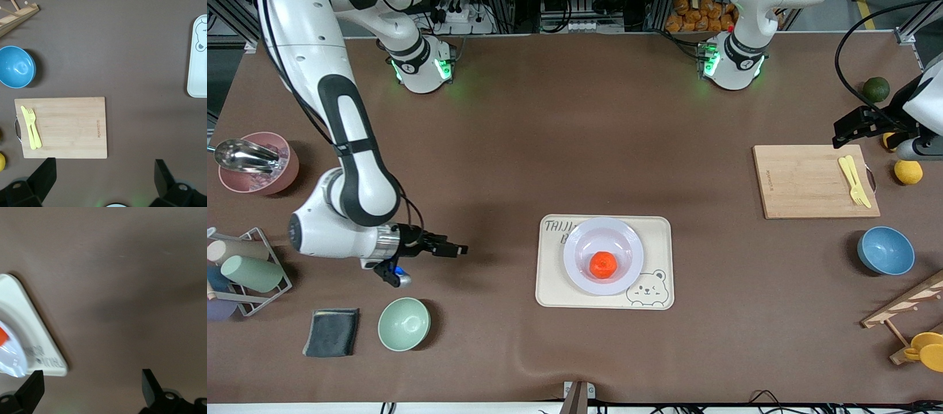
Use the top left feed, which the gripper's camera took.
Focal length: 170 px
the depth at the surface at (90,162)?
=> ~662 millimeters
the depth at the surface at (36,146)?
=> ~649 millimeters
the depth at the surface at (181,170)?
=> ~627 millimeters
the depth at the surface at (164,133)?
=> ~606 millimeters
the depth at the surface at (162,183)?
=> ~119 millimeters
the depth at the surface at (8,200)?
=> ~96 millimeters
